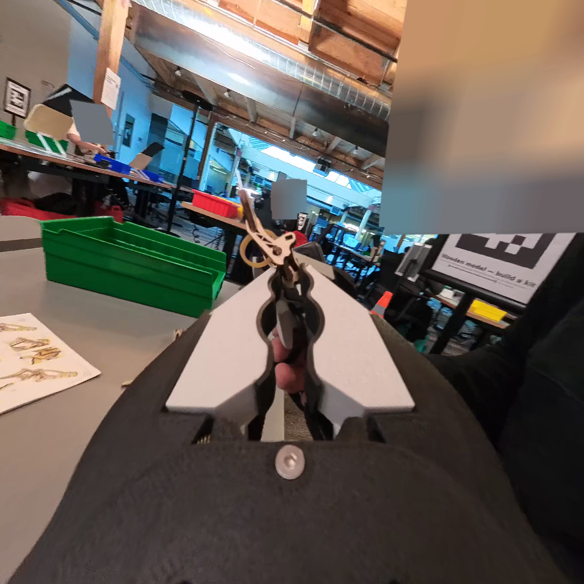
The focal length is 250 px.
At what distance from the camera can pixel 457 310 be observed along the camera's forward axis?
0.59 m

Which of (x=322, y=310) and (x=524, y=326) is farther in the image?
(x=524, y=326)

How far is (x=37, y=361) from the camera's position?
276mm

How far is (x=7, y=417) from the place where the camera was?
21.7cm

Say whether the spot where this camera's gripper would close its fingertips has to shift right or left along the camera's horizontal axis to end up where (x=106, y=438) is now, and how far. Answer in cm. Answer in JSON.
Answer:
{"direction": "left", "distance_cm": 4.3}

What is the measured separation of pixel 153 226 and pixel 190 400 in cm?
443.4

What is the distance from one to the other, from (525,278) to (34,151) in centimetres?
277.0

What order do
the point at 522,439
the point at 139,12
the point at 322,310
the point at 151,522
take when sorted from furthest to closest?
1. the point at 139,12
2. the point at 522,439
3. the point at 322,310
4. the point at 151,522

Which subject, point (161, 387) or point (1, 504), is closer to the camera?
point (161, 387)

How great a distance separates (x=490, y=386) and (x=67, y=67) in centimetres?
773.0

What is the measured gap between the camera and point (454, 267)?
59.0 centimetres

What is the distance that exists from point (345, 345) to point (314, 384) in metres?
0.02

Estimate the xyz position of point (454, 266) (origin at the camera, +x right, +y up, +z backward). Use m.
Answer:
(0.392, 0.061, -0.590)

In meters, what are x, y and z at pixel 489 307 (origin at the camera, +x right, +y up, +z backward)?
(1.801, -0.140, -2.234)

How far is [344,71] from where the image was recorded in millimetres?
3265

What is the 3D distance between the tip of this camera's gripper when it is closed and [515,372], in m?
0.32

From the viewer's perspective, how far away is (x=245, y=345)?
0.265 ft

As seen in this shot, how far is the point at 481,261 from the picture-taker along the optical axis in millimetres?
550

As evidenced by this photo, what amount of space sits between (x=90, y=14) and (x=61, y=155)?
5163 millimetres

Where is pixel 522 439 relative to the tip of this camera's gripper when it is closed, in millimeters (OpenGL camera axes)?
(214, -153, -76)

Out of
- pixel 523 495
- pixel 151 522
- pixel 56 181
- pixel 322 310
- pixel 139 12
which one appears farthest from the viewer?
pixel 139 12

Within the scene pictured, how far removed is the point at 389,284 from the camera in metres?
2.57

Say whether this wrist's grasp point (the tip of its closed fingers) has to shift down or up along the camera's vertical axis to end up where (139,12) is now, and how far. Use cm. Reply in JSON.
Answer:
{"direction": "up", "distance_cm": 387.5}

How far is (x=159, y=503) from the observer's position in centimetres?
4.4

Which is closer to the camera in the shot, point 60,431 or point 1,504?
point 1,504

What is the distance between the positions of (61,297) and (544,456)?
2.072 feet

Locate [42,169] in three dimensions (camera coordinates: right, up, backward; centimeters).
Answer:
(-190.6, 93.3, -187.1)
